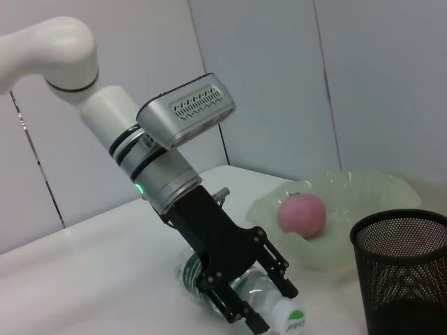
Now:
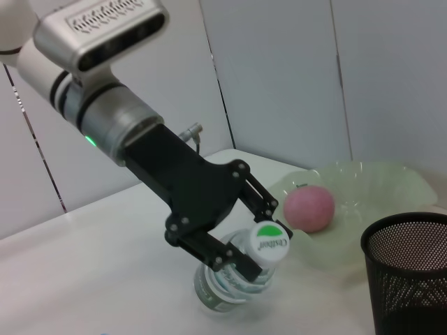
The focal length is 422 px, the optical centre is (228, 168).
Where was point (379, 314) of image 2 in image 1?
[369, 302]
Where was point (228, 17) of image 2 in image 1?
[221, 39]
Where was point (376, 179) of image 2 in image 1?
[364, 186]
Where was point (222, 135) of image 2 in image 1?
[216, 152]
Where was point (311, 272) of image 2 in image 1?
[306, 274]
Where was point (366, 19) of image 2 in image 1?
[350, 39]
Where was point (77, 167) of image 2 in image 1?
[77, 184]
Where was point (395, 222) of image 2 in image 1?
[381, 219]
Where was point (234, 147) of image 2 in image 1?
[228, 163]
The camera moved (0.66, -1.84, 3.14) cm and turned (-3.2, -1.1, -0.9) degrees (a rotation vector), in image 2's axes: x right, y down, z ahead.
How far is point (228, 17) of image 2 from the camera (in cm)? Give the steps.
Match in image 1: (221, 39)
Lens distortion: small
Without the rotation = (221, 39) rotated by (3.2, 1.1, 0.9) degrees = (231, 13)
Shift in y = 13 - 17 = -4 px, too small to triangulate
Depth by eye ≈ 82.9 cm
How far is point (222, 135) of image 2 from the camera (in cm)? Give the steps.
Match in image 1: (216, 152)
Lens distortion: small
Without the rotation = (216, 152) rotated by (3.2, 1.1, 0.9) degrees = (225, 128)
Shift in y = 128 - 135 = -7 px, too small to triangulate
Depth by eye ≈ 100.8 cm
